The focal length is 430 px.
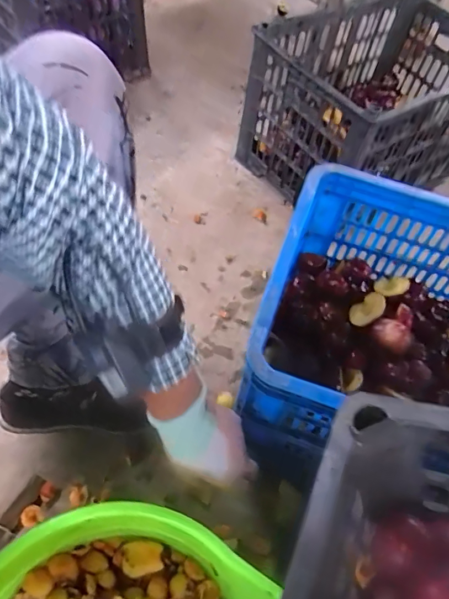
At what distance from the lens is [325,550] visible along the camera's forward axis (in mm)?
244

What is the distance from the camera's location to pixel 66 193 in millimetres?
291

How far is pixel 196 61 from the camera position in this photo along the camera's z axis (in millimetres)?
1336

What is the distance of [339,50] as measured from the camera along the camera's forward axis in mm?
1040

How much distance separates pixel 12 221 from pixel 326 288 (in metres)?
0.490

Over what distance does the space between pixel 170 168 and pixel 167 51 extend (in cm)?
44.9

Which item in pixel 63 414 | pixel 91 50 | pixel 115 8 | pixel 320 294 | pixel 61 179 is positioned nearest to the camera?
pixel 61 179

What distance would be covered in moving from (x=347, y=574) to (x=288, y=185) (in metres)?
0.867

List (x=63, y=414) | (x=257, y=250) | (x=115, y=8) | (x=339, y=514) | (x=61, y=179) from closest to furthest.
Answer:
(x=339, y=514) < (x=61, y=179) < (x=63, y=414) < (x=257, y=250) < (x=115, y=8)

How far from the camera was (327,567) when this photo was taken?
0.806 feet

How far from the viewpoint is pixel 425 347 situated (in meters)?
0.646

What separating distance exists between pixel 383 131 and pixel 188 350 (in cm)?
66.2

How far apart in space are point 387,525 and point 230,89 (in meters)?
1.205

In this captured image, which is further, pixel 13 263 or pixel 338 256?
pixel 338 256

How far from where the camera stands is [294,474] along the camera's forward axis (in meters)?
0.623

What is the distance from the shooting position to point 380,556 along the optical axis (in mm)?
298

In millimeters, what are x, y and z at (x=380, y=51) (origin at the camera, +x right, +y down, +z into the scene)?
(398, -622, 1145)

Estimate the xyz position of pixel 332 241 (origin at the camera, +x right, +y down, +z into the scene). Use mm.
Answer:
(176, -91, 710)

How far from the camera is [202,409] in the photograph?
0.427 metres

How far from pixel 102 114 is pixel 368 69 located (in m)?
0.985

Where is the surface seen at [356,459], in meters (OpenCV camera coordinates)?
(0.083, 0.102, 0.261)

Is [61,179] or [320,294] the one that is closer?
[61,179]

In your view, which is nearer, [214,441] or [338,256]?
[214,441]
